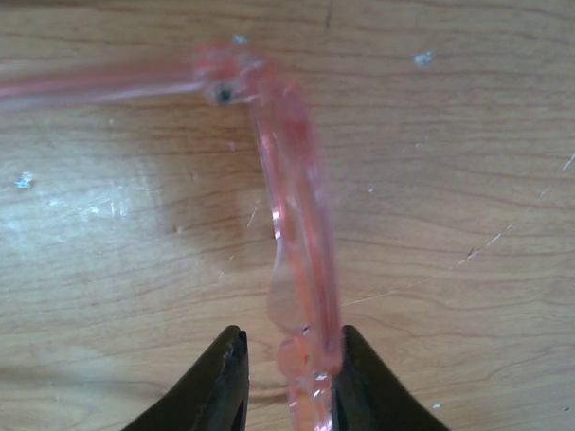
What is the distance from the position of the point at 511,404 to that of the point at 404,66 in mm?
193

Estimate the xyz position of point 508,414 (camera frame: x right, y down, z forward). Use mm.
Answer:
(118, 107, 198)

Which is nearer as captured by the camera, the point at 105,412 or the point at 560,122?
the point at 560,122

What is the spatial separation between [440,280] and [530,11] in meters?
0.08

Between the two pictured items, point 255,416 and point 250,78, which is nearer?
point 250,78

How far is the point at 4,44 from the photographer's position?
2.71 inches

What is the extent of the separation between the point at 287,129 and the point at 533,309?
130mm

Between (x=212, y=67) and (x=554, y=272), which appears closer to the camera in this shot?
(x=212, y=67)

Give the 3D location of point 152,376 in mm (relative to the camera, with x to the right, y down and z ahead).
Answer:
(-47, 56, 128)

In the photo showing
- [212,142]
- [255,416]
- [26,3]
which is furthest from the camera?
[255,416]

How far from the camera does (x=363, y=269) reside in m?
0.12

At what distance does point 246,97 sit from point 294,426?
145mm

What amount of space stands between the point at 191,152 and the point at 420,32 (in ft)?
0.19

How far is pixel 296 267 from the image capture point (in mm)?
113

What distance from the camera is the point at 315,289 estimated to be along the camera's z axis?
0.12m

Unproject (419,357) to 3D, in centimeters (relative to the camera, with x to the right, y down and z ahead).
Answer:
(5.4, 5.8, 15.2)

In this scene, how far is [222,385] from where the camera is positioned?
0.210ft

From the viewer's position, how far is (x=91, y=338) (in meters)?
0.11

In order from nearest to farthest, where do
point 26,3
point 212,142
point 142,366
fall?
1. point 26,3
2. point 212,142
3. point 142,366

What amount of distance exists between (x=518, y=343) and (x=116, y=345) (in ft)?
0.53

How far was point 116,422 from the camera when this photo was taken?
0.14 meters

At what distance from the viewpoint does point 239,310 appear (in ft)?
0.39

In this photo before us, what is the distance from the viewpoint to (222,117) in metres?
0.09
